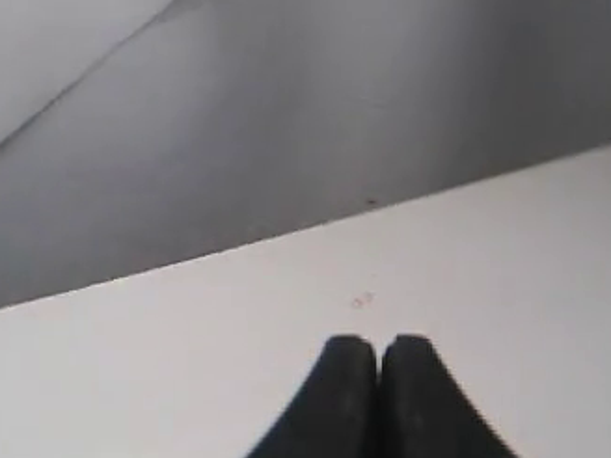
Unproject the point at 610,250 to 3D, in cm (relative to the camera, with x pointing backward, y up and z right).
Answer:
(-58.4, -1.4, 19.7)

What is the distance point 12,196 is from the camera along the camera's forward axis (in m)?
0.710

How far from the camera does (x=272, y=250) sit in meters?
0.709

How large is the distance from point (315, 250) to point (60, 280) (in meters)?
0.210

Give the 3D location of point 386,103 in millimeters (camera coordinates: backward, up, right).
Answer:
(-714, 99, 64)

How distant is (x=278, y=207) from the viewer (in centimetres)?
74.2

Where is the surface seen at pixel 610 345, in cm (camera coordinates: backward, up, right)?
(-49.5, -6.3, 16.6)

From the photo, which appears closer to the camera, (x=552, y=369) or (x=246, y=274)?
(x=552, y=369)

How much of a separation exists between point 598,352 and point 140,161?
379 mm

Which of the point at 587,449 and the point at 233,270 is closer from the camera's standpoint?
the point at 587,449

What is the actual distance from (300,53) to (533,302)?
0.268 meters

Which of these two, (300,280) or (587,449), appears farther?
(300,280)

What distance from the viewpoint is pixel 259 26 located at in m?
0.680

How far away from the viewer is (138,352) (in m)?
0.616

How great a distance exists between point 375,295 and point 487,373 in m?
0.123

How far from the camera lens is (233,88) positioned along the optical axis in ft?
2.287

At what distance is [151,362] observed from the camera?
602 millimetres

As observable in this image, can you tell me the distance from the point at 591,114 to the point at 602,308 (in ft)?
0.866

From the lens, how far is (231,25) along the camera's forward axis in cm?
67.7

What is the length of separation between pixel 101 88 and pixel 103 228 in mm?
114

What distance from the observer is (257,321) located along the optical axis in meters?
0.615
